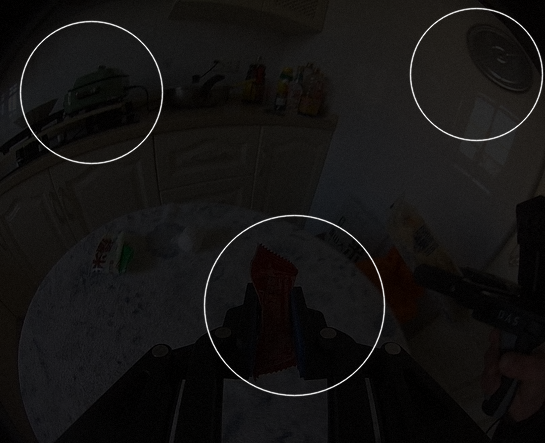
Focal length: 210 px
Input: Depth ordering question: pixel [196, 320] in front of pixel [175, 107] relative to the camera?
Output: yes
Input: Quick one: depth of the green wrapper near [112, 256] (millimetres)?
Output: 227mm
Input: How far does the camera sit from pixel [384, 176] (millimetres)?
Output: 764mm
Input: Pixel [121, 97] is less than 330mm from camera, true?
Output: no
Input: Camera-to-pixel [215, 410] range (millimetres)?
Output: 44mm
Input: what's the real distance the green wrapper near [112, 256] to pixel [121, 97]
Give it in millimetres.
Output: 636mm
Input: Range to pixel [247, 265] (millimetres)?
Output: 276mm
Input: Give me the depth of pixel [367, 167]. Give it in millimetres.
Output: 820mm
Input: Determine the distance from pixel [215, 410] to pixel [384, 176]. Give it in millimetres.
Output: 916mm
